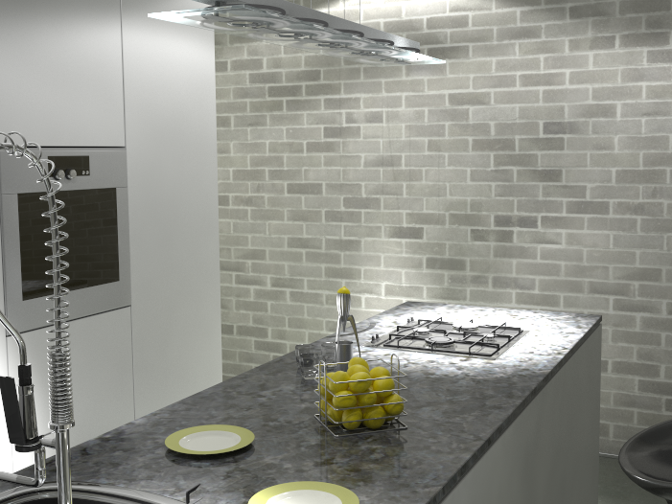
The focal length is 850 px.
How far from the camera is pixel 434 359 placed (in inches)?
115

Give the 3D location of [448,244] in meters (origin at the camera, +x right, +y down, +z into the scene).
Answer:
(0.66, -0.04, 5.00)

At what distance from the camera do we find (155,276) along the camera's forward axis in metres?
3.93

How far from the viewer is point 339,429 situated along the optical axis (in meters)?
2.19

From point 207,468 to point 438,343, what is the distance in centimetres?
128

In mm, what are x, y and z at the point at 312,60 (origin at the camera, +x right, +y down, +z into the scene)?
(-143, -1187, 5257)

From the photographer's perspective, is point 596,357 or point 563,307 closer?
point 596,357

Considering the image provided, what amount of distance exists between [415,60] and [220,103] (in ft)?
8.40

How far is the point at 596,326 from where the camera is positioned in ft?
11.6

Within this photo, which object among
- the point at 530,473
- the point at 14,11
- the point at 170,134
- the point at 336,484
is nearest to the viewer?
the point at 336,484

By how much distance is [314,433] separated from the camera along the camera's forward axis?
2.16 meters

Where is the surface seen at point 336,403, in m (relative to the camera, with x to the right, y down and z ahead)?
(0.00, 0.38, 2.13)

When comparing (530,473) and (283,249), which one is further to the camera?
(283,249)

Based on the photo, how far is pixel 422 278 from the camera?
5.09 meters

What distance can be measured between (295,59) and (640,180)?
220 centimetres

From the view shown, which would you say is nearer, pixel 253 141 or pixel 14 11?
pixel 14 11

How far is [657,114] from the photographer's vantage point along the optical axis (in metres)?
4.41

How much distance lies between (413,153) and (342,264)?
84cm

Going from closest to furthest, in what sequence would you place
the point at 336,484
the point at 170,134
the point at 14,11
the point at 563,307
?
1. the point at 336,484
2. the point at 14,11
3. the point at 170,134
4. the point at 563,307

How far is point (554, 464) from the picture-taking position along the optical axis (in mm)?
2869

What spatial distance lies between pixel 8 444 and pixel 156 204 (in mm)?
1248

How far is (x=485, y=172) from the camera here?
4.85 meters

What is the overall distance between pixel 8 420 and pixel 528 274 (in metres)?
3.94
